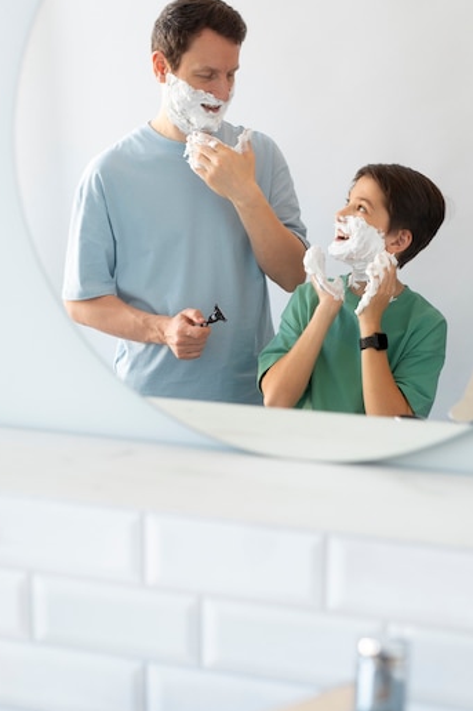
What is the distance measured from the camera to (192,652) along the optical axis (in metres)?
0.84

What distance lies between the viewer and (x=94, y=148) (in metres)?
0.87

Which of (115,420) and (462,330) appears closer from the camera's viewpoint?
(462,330)

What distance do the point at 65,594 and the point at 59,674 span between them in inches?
3.0

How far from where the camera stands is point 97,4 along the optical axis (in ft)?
2.78

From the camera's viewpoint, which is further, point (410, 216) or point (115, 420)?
point (115, 420)

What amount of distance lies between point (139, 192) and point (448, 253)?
0.86ft

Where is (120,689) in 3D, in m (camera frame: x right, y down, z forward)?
(-0.10, 0.28, 0.87)

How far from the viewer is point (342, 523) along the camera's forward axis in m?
0.78

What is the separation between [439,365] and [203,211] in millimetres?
230

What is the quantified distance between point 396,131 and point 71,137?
0.90ft

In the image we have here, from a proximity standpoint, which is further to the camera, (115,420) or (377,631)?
(115,420)

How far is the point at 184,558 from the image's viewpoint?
0.82 meters

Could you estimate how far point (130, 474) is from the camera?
2.88 ft

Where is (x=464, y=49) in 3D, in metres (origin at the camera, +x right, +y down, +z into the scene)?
(0.17, -0.23, 0.77)

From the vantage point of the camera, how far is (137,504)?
2.70ft

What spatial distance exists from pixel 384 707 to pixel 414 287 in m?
0.33

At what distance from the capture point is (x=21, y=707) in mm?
900

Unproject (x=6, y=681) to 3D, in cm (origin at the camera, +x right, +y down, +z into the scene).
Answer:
(-20, 28, 90)

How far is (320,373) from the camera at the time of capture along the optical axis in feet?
2.82

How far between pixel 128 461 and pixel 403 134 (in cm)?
36
